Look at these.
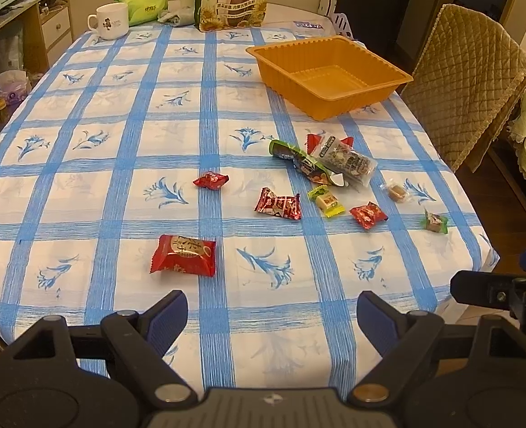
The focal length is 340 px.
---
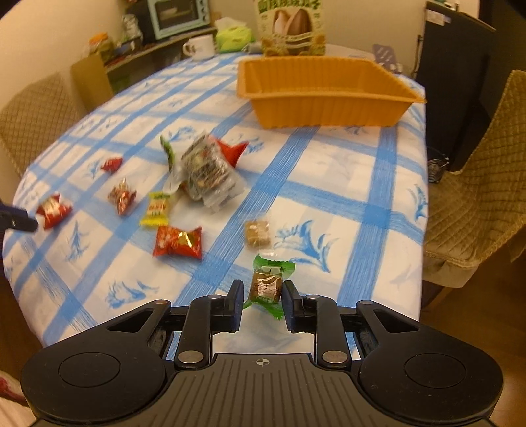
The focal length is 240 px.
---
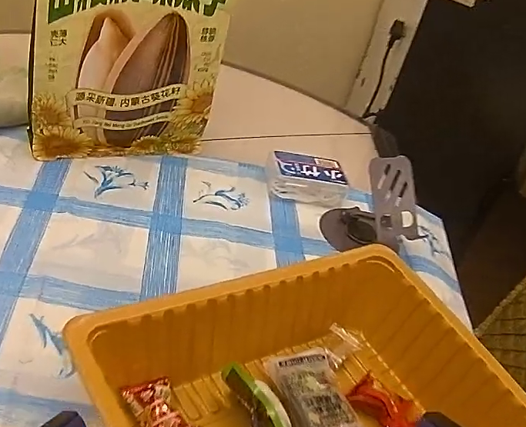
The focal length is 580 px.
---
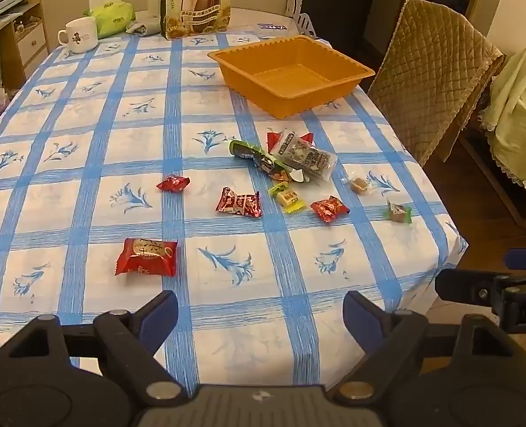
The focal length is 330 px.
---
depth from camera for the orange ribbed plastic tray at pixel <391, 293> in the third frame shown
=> 45.8 centimeters
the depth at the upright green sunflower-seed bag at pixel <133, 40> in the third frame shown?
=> 52.9 centimeters
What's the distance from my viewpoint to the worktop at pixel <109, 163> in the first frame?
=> 44.1 centimeters
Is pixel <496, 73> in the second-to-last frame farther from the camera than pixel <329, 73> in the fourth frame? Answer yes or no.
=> yes
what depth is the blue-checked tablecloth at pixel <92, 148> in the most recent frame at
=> 46.2 centimeters
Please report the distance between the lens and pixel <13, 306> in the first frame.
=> 28.6 centimeters
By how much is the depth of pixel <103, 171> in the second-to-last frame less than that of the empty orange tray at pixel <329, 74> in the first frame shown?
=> 11.6 centimeters
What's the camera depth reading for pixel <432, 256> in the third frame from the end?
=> 58.0 centimeters
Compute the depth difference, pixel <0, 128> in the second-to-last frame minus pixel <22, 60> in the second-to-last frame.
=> -12.7 centimeters
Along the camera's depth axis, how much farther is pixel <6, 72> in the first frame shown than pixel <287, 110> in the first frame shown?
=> 40.8 centimeters
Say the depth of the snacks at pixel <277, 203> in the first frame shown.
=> 40.6 centimeters
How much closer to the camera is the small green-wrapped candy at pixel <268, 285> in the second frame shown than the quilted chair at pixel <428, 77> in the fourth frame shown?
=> 78.5 centimeters
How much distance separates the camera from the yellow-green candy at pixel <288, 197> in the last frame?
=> 42.5 centimeters
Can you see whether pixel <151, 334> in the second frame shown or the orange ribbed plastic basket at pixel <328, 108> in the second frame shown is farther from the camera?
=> the orange ribbed plastic basket at pixel <328, 108> in the second frame shown
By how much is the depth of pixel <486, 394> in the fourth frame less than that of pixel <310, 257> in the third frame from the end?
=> 16.1 centimeters
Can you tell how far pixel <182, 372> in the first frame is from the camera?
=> 28.0 centimeters
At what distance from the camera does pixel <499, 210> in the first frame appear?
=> 161.5 centimeters
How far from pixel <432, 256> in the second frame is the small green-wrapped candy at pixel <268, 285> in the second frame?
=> 65.7 centimeters
